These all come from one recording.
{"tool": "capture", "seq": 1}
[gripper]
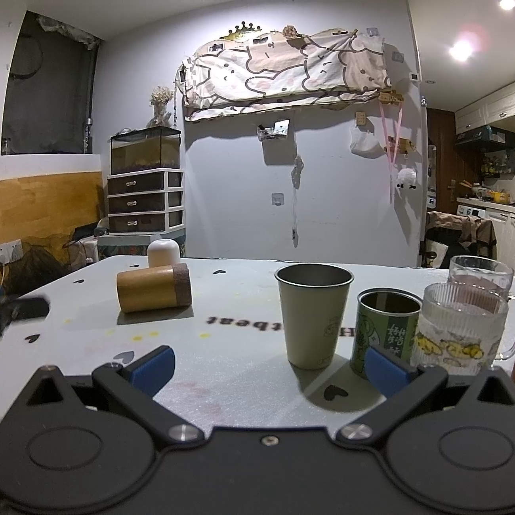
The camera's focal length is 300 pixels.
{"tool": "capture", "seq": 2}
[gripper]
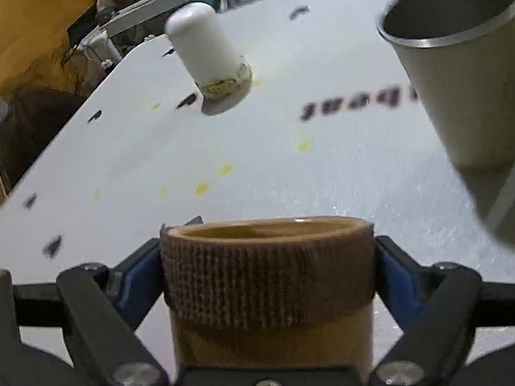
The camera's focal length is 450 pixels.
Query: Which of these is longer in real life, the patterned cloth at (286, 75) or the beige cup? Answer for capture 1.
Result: The patterned cloth.
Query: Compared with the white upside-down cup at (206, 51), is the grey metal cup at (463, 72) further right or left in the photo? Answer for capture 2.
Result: Right.
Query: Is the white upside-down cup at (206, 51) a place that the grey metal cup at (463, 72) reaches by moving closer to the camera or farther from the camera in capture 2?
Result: Farther.
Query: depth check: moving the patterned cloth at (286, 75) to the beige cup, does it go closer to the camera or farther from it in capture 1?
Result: Closer.
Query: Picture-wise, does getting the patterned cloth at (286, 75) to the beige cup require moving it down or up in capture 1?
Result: Down.
